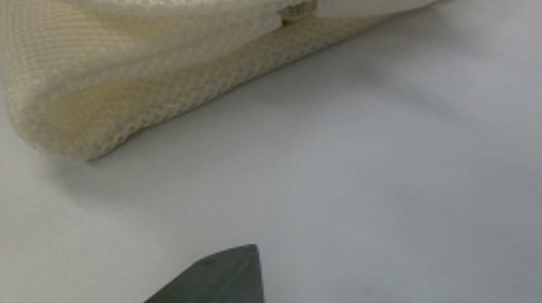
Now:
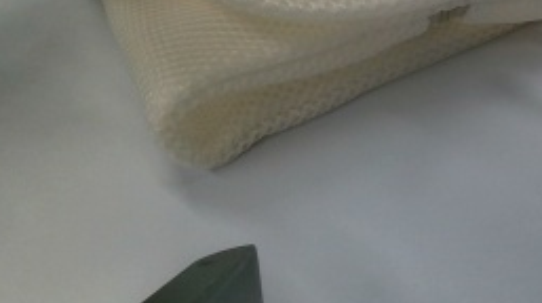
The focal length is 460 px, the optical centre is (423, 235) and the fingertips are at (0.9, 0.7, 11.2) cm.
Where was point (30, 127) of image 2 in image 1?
out of view
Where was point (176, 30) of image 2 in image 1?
[37, 29]
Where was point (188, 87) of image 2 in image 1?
[44, 81]
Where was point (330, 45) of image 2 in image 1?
[186, 40]
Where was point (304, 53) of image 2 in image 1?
[161, 48]
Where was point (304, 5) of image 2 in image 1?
[143, 1]
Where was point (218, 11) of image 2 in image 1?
[78, 11]
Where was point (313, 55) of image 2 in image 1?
[171, 50]
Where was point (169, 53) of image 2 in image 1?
[29, 50]
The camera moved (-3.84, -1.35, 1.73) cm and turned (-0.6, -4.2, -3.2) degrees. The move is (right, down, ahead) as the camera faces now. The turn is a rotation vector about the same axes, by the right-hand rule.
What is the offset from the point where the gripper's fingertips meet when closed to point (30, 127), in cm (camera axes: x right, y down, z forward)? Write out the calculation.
Same point in image 1: out of view, so can't triangulate
Depth by eye ≈ 19.7 cm
Right of the camera ≈ -17.0 cm
Down from the camera ≈ -4.7 cm
Offset = (right, down, depth) − fingertips = (-17.0, -4.7, 19.7) − (0.9, 0.7, 11.2) = (-17.9, -5.4, 8.5) cm
Between the fingers? no
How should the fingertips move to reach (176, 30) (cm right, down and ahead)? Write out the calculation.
Same point in image 1: (37, 29)
Lens distortion: small
With the camera's turn undone = (37, 29) rotated by (0.6, 4.2, 3.2) degrees = (101, 15)
Disparity in x = 101 − 176 = -75 px
Pixels from centre = 101 − 423 = -322 px
Depth = (focal length × move right − pixels from centre × move ahead) / disparity = (460 × (-3.84) − (-322) × 1.73) / (-75) = (-1766.4 − (-557.06)) / (-75) = -1209.34 / (-75) = 16.1 cm
Right of the camera = (x − centre x) × depth / focal length = (176 − 423) × 16.1 / 460 = -8.6 cm
Down from the camera = (y − centre y) × depth / focal length = (30 − 235) × 16.1 / 460 = -7.2 cm
Offset = (right, down, depth) − fingertips = (-8.6, -7.2, 16.1) − (0.9, 0.7, 11.2) = (-9.5, -7.9, 4.9) cm
Between the fingers? no
